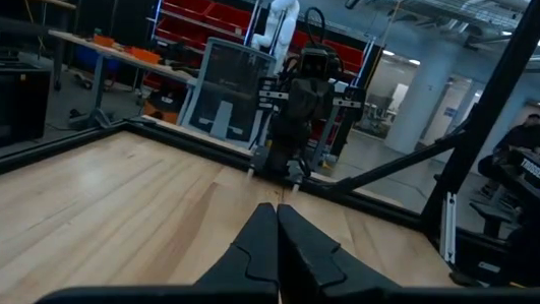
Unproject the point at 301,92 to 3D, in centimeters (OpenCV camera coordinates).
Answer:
(4.9, -9.4, 52.9)

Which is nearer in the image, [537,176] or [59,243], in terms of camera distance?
[59,243]

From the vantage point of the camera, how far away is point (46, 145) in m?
0.522

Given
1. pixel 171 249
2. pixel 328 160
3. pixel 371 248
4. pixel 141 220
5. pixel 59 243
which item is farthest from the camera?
pixel 328 160

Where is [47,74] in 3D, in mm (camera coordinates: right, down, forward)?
(-1707, -593, 2431)

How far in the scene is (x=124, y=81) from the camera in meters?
4.583

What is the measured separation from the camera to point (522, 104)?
479.1cm

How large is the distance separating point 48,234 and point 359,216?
579mm

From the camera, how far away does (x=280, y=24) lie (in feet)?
9.302

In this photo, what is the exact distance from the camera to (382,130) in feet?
16.244

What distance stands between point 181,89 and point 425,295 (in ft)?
10.928

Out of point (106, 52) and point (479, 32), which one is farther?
point (479, 32)

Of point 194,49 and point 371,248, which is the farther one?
point 194,49

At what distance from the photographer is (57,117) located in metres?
2.996

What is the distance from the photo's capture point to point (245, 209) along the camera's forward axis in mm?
569

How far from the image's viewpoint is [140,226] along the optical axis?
42.1cm

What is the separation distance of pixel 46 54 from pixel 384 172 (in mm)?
4093

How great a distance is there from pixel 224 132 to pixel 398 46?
346.5cm

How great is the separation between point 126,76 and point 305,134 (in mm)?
4513

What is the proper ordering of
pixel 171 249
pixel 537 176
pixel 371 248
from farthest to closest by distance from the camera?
1. pixel 537 176
2. pixel 371 248
3. pixel 171 249

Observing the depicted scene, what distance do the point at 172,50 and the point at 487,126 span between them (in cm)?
310.3

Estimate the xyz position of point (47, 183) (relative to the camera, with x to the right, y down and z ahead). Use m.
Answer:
(-0.315, 0.044, 0.443)

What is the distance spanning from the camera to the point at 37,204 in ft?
1.279
